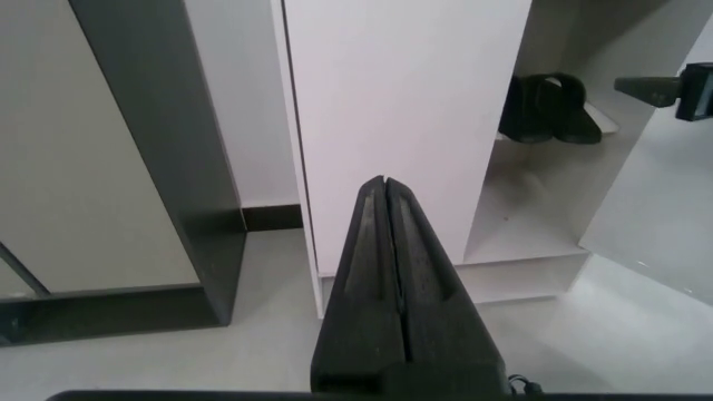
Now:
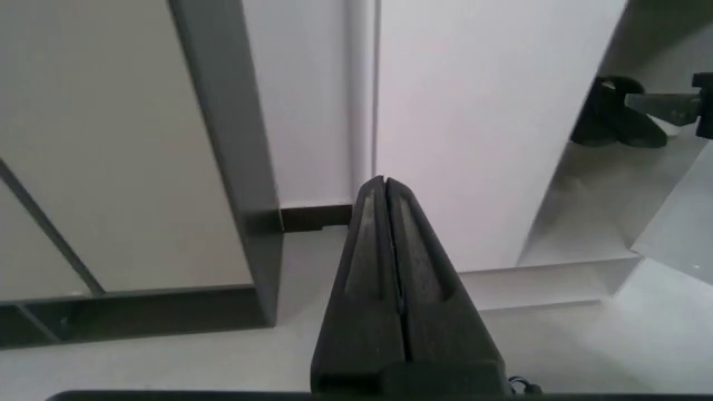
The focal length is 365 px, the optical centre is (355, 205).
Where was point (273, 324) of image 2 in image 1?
[227, 323]
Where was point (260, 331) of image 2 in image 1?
[213, 330]
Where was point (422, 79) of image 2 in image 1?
[340, 79]
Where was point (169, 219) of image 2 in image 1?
[105, 221]
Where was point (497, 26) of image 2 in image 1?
[407, 25]
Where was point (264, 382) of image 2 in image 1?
[213, 381]
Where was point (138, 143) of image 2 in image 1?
[62, 145]
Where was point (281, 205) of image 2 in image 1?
[242, 204]
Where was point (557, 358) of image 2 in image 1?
[507, 354]
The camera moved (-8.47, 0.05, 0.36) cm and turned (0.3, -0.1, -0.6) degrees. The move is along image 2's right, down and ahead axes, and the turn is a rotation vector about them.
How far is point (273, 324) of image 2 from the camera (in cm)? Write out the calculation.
In image 1: (227, 323)
Lens distortion: small
Without the rotation = (227, 323) rotated by (-0.3, 0.1, 0.6) degrees = (226, 324)
Shift in x = 226 − 273 = -47 px
Pixels from centre = 226 − 355 = -129 px
Depth = (focal length × move right − pixels from centre × move ahead) ÷ shift = (365 × (-8.47) − (-129) × 0.36) ÷ (-47) = (-3091.55 − (-46.44)) ÷ (-47) = -3045.11 ÷ (-47) = 64.8 cm
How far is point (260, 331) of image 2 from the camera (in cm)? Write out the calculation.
In image 1: (213, 330)
Lens distortion: small
Without the rotation = (213, 330) rotated by (-0.3, 0.1, 0.6) degrees = (212, 331)
Shift in x = 212 − 260 = -48 px
Pixels from centre = 212 − 355 = -143 px
Depth = (focal length × move right − pixels from centre × move ahead) ÷ shift = (365 × (-8.47) − (-143) × 0.36) ÷ (-48) = (-3091.55 − (-51.48)) ÷ (-48) = -3040.07 ÷ (-48) = 63.3 cm
